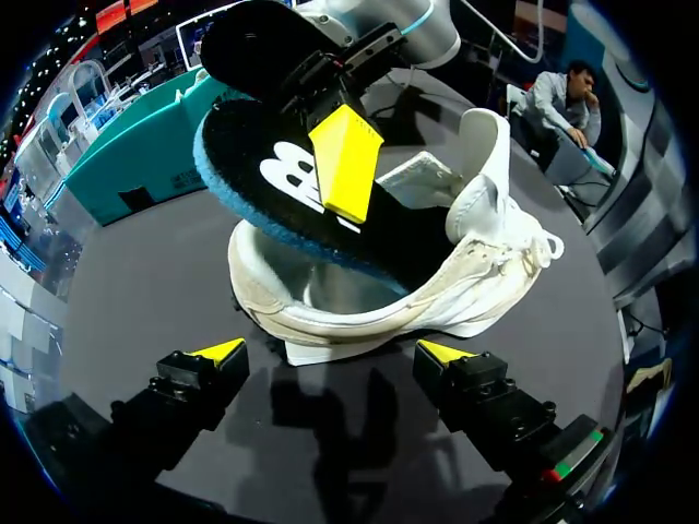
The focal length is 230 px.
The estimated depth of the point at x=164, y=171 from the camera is 9.2in.
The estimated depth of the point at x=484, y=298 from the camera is 5.4in.
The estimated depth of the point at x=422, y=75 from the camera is 23.0in.
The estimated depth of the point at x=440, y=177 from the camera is 4.8in.
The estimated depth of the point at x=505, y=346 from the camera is 6.8in.
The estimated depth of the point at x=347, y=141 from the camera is 2.9in.
